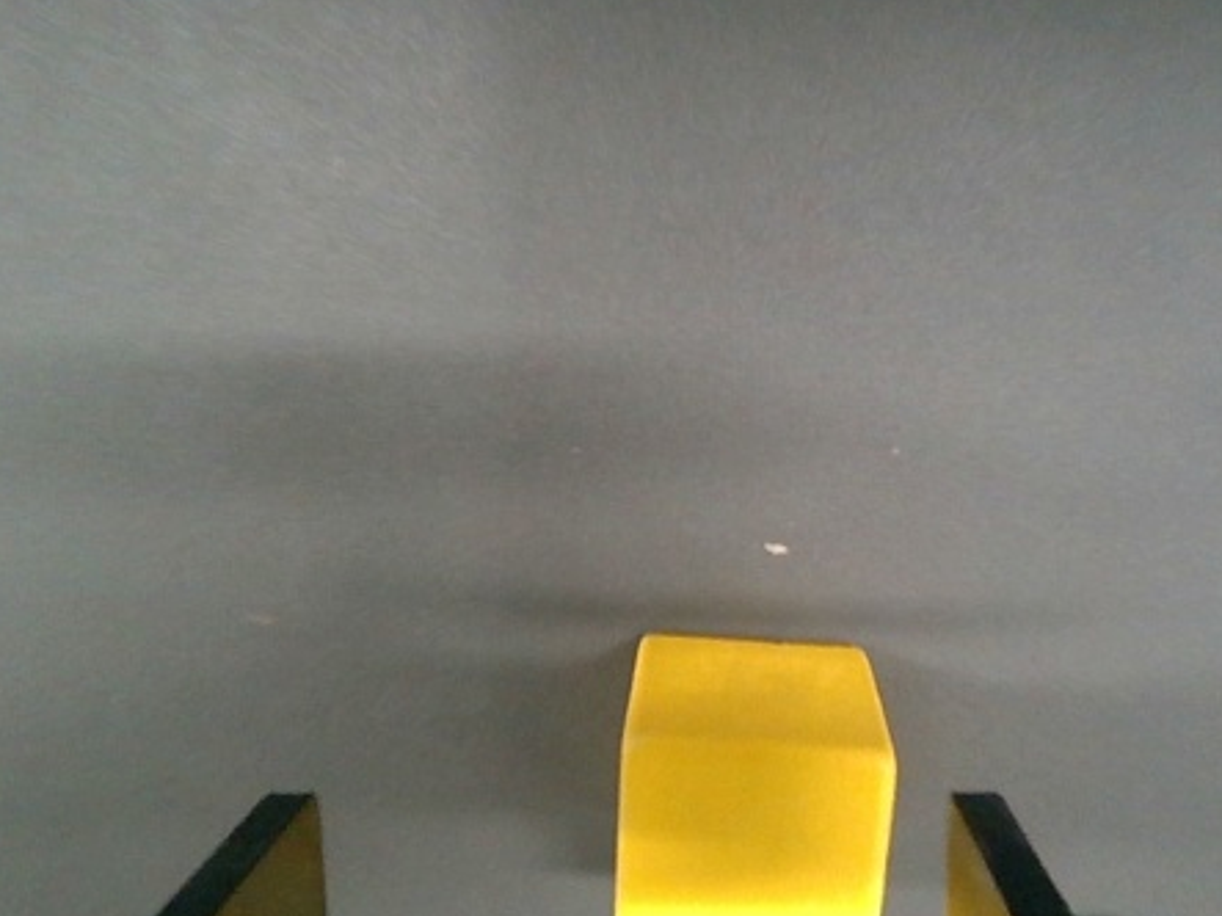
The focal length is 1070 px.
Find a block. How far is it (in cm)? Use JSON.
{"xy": [751, 812], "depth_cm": 19.9}
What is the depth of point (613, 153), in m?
0.219
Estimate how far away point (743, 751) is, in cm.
19.7
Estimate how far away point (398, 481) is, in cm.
23.5
